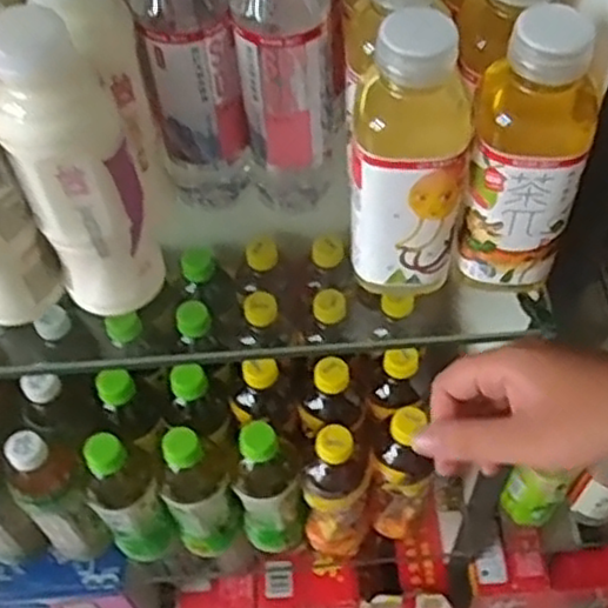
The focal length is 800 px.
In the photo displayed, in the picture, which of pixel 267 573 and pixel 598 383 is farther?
pixel 267 573

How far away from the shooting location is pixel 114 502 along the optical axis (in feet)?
2.415

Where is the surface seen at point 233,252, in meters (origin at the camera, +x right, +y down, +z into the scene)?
(-0.076, -0.056, 0.865)

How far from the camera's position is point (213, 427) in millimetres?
767

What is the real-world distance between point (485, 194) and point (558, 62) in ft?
0.297

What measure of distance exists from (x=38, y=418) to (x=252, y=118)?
406 mm

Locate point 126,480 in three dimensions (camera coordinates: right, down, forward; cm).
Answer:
(-16.1, 16.0, 73.5)

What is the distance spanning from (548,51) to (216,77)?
20.4 cm

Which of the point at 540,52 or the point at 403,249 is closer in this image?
the point at 540,52

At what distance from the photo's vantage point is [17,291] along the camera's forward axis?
0.497m

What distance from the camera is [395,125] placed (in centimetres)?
42.1

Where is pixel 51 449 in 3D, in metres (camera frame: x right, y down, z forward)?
(-0.230, 0.133, 0.736)

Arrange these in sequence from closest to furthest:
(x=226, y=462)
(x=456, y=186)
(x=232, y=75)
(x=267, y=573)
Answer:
(x=456, y=186) → (x=232, y=75) → (x=226, y=462) → (x=267, y=573)

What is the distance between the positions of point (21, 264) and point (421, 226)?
239 mm

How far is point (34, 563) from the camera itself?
2.863ft

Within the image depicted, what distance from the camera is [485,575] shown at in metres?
1.035

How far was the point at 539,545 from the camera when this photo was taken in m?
1.017

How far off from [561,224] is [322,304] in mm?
333

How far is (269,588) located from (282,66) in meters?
0.744

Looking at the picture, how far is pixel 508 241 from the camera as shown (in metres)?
0.471

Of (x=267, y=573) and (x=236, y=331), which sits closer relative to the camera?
(x=236, y=331)

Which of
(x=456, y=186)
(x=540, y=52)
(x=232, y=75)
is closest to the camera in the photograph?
(x=540, y=52)

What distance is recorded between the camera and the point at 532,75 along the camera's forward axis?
0.393 m
